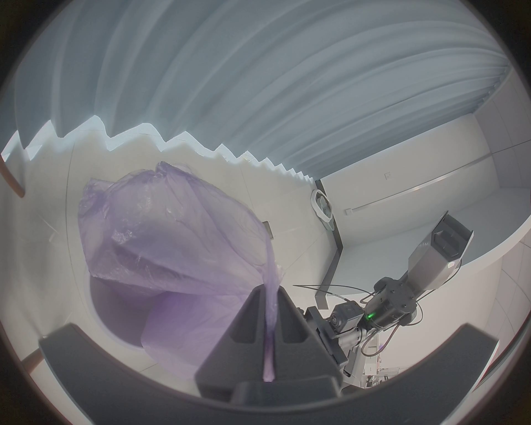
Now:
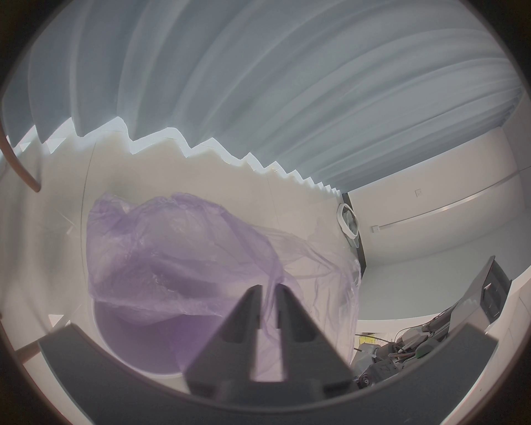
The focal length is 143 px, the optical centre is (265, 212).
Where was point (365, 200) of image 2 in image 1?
[337, 185]
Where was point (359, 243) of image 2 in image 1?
[334, 226]
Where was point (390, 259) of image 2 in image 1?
[365, 238]
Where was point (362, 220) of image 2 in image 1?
[336, 204]
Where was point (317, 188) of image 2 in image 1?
[289, 175]
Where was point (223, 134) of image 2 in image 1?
[195, 127]
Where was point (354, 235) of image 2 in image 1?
[329, 218]
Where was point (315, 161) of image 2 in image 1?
[286, 149]
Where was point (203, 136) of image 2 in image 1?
[177, 130]
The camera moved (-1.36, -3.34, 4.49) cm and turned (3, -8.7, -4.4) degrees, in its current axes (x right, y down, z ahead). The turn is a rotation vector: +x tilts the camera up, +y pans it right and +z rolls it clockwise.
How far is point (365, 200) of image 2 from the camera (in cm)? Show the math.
Same point in image 1: (337, 185)
Lens distortion: too large to triangulate
Depth ~ 153.8 cm
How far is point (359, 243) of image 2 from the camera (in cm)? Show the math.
Same point in image 1: (334, 226)
Lens distortion: too large to triangulate
Depth ~ 162.0 cm
